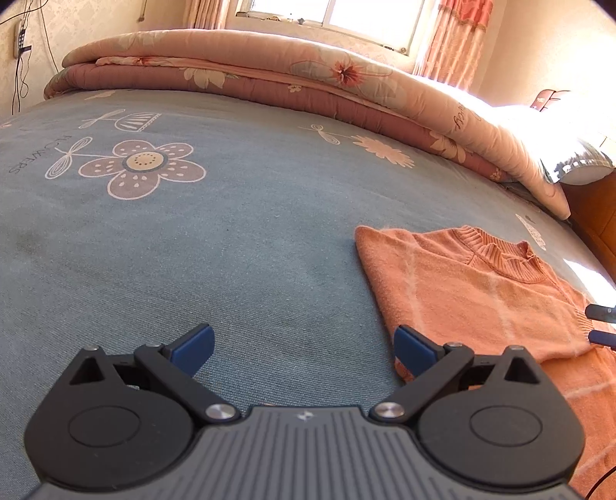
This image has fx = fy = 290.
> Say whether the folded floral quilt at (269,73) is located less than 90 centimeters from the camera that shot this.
Yes.
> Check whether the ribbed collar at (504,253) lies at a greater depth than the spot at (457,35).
No.
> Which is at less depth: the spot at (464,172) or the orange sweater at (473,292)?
The orange sweater at (473,292).
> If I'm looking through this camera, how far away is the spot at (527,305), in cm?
27.1 centimeters.
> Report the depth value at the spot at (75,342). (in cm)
13.1 centimeters.
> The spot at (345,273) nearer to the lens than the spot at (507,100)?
Yes.
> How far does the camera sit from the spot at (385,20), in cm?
162.5 centimeters.
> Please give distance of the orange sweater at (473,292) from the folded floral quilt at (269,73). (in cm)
70.9 centimeters.
